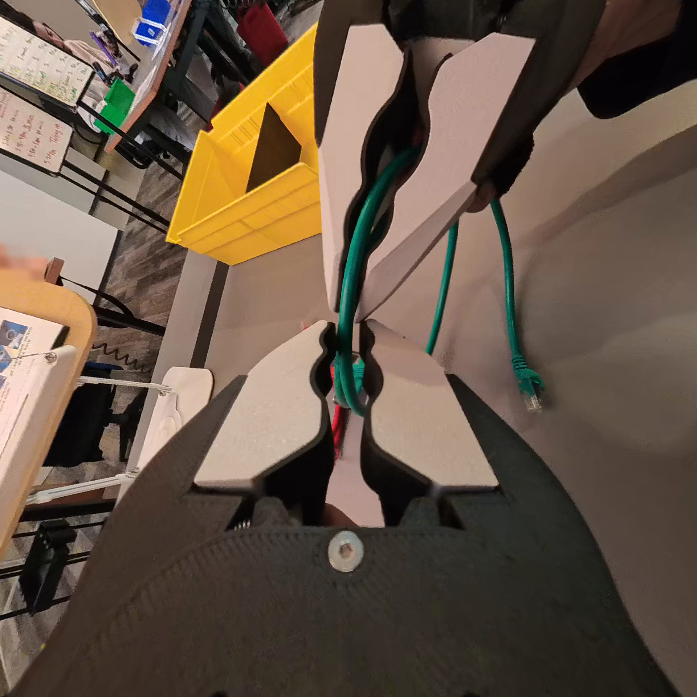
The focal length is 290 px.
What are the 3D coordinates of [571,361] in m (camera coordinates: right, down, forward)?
(0.151, 0.008, 0.198)

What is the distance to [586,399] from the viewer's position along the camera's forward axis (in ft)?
0.62

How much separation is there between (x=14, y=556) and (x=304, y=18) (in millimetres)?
5576

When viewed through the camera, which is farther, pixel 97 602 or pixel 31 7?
pixel 31 7

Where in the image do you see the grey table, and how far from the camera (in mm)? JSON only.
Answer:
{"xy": [603, 377], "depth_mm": 186}

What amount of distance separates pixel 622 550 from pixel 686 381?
0.10 metres

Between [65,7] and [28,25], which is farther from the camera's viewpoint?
[65,7]

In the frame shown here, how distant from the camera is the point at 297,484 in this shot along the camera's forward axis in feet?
0.23

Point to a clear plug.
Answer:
(530, 390)

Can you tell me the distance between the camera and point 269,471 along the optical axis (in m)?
0.07

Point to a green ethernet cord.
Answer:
(350, 264)

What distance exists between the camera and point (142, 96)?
1.69 m

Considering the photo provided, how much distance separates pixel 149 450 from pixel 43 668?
55.1 cm

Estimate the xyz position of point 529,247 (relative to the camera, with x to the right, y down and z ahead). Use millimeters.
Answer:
(144, -81, 234)

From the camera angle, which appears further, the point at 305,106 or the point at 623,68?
the point at 305,106

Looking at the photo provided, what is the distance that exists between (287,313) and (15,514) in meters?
0.36

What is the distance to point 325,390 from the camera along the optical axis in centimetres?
10.5

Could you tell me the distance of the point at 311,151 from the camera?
454 mm

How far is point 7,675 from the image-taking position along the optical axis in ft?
7.46

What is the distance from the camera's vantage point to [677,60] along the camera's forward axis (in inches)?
5.59
